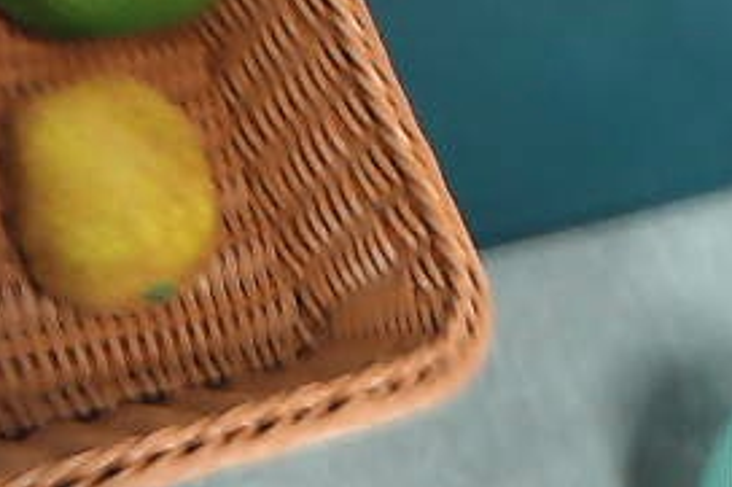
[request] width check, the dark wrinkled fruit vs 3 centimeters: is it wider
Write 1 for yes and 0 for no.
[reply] I can't see the dark wrinkled fruit here.
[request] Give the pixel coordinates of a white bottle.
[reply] I can't find the white bottle in this picture.
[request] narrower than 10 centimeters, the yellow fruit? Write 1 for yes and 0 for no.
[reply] 1
